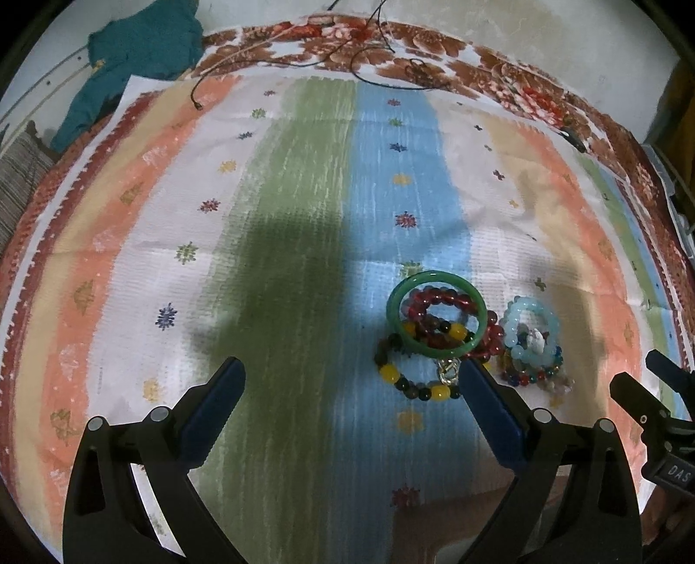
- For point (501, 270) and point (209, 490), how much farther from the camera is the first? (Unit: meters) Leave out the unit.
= 0.100
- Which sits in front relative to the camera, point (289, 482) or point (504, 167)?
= point (289, 482)
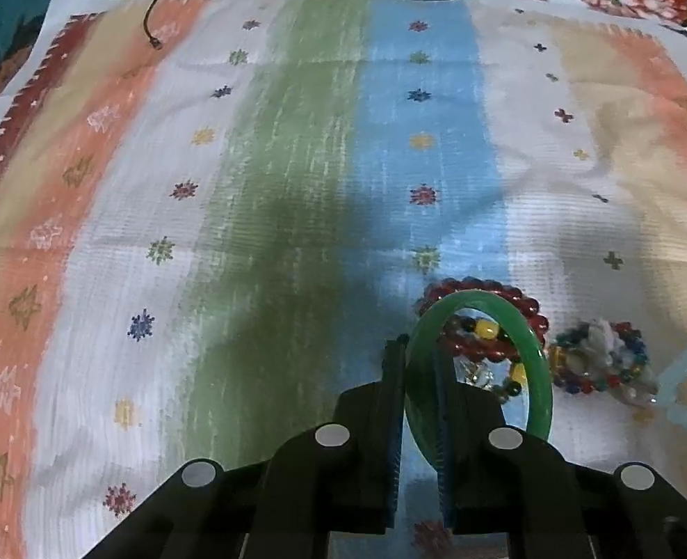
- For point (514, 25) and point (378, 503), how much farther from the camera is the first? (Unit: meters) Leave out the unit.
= 0.349
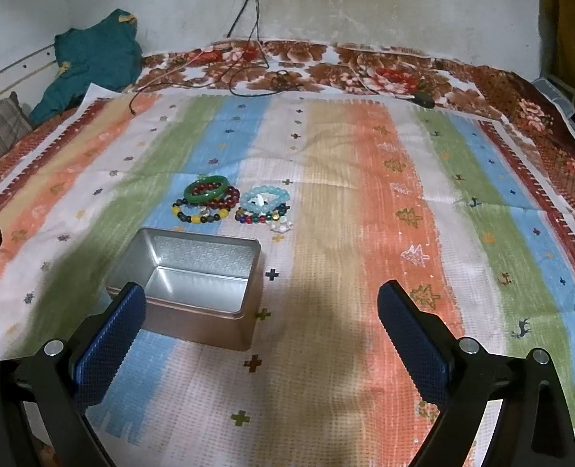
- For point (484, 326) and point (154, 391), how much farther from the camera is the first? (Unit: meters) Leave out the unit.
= 0.051
